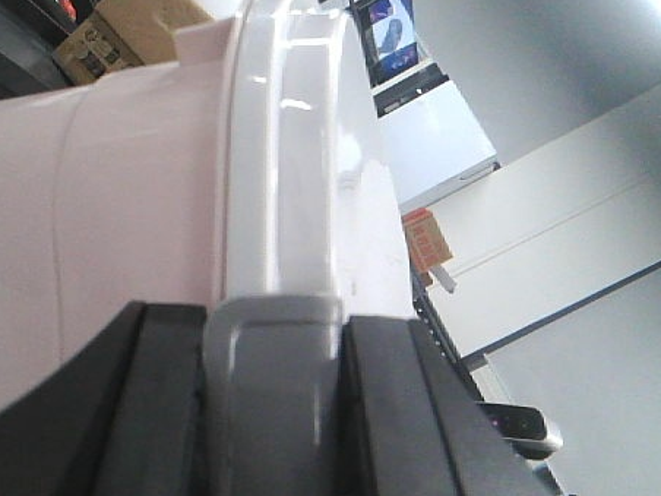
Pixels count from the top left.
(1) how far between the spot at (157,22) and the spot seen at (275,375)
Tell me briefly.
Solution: Just about 1114 mm.
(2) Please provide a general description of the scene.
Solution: A large, glossy, pale object with a curved surface fills much of the view, with dark, blurred parts in front of it along the bottom edge. Behind it are a brown box, a white boxy object, a smaller orange-brown item and pale wall surfaces. The background appears strongly tilted.
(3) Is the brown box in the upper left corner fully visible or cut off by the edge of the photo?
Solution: It is partly cut off by the top edge of the photo.
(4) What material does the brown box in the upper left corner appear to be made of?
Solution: The brown box appears to be made of cardboard.
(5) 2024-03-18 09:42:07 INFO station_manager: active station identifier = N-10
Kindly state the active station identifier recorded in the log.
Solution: The active station identifier recorded in the log is N-10.
